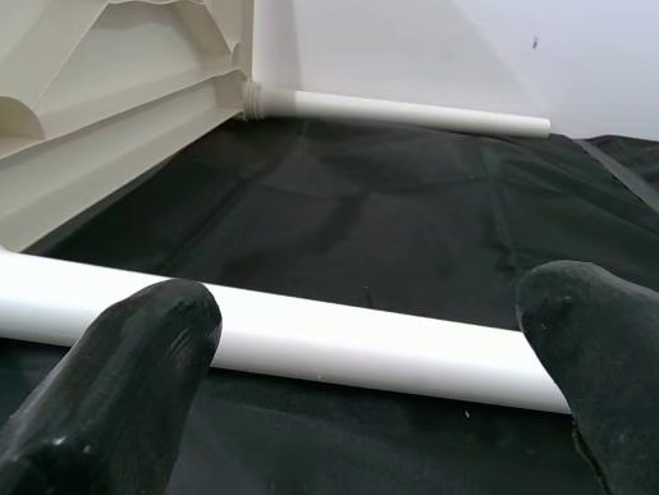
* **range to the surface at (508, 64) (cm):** 68.2
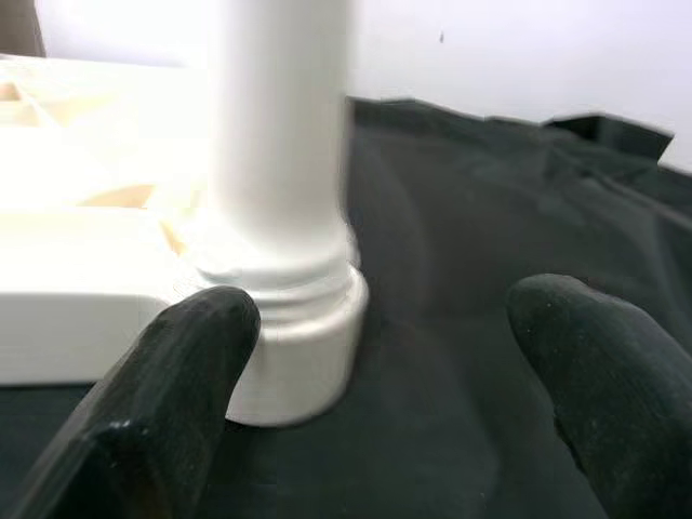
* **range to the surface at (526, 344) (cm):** 9.5
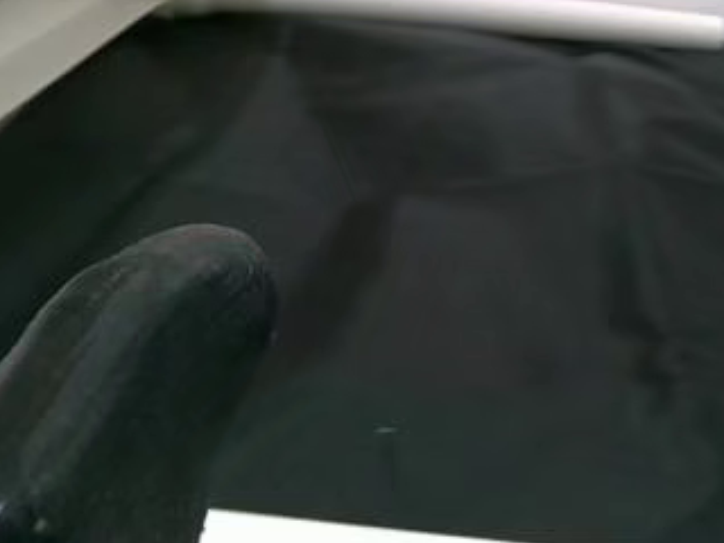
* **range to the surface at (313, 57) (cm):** 57.0
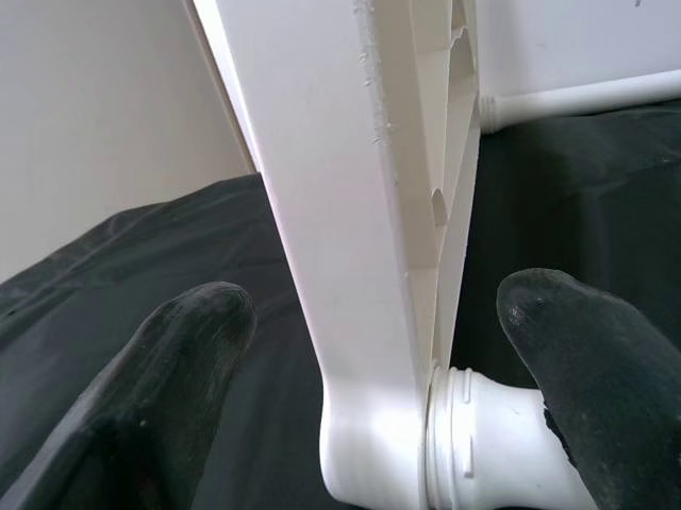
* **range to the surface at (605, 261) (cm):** 24.4
